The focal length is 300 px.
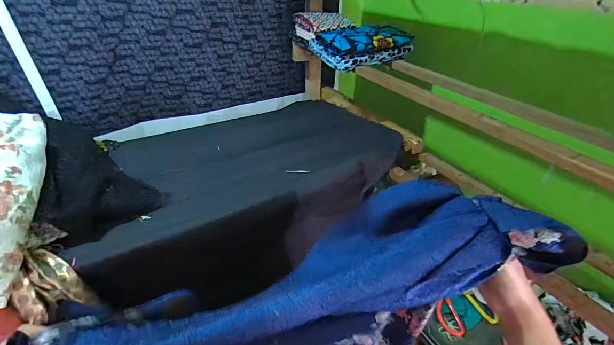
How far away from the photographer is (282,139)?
1.034 meters

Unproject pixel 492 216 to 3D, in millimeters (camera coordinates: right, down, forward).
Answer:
(208, 50, 343)

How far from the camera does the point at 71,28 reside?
0.851 metres

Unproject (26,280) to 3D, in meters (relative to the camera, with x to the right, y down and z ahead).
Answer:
(-0.474, 0.182, 0.515)

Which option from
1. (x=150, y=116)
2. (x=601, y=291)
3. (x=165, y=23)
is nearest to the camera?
(x=601, y=291)

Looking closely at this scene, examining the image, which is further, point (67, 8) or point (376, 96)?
point (376, 96)

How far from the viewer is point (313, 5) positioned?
110.1 cm

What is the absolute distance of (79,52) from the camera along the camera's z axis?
883mm

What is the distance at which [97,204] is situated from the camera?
2.046 feet

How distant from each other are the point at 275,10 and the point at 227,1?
0.178 metres

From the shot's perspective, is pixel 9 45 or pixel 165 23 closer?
pixel 9 45

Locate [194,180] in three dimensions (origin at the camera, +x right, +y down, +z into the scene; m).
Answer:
(-0.350, 0.024, 0.948)

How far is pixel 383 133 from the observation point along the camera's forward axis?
3.053 ft

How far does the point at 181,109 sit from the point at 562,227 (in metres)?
1.128

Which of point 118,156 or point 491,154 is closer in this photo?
point 118,156

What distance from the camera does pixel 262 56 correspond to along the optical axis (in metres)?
1.176

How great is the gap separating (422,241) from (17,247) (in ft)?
2.068

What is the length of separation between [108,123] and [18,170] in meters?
0.543

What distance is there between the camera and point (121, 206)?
2.120 feet

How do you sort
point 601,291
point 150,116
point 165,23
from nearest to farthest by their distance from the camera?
1. point 601,291
2. point 165,23
3. point 150,116

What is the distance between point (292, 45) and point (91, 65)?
0.651 metres

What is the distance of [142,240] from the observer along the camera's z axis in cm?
64.6

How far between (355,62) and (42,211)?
0.803 meters
